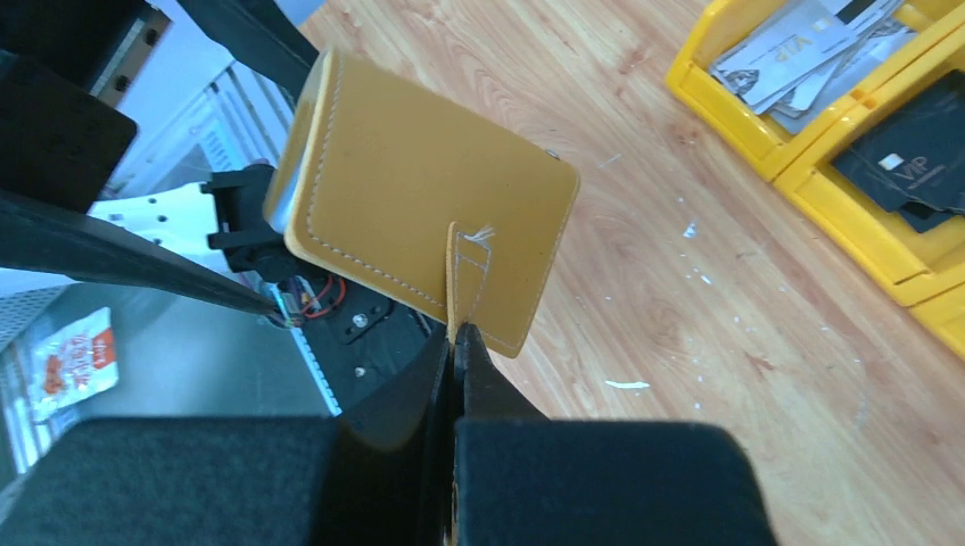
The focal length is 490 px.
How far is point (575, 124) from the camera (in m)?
0.454
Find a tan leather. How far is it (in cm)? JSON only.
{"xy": [413, 167], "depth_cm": 12.9}
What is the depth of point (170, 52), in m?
0.579
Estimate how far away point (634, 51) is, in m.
0.445
